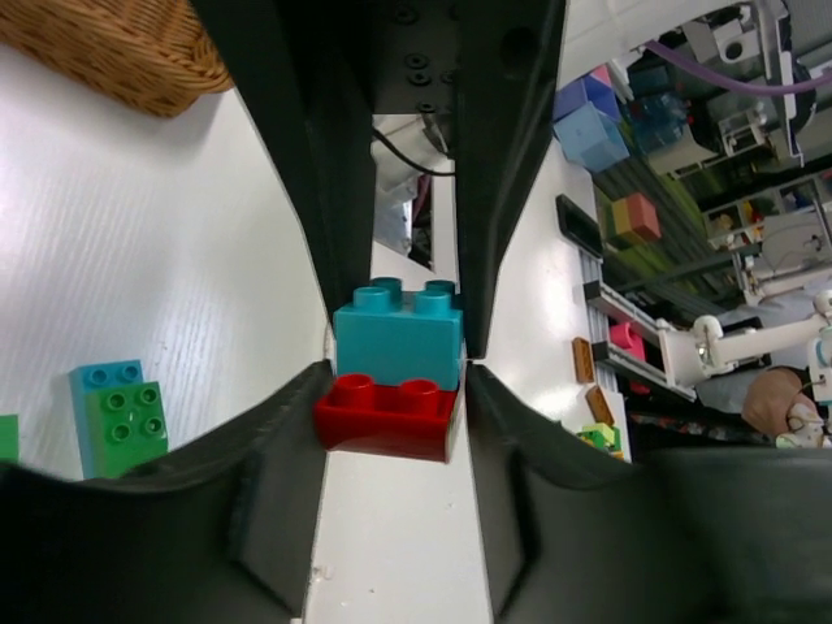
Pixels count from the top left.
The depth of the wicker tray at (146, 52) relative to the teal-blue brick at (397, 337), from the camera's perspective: farther.
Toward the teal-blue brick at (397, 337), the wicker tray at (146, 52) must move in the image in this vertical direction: down.
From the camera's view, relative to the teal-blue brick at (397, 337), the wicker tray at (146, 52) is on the left.
